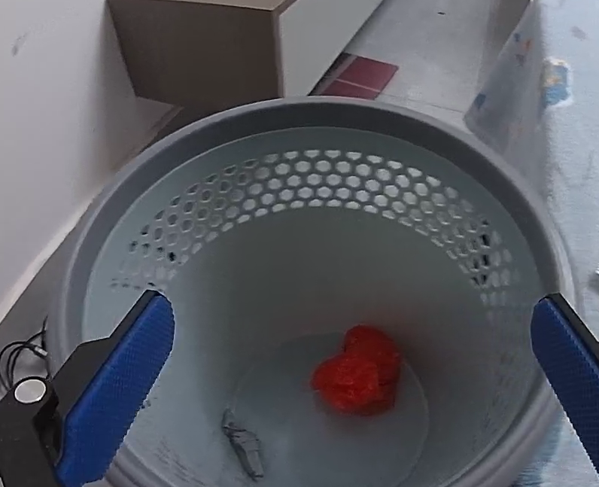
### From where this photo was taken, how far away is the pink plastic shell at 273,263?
Not in view

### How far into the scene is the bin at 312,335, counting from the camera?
17.5 in

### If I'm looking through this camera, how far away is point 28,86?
22.3 in

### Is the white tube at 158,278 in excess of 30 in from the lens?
Not in this picture

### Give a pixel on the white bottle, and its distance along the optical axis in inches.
White bottle not found

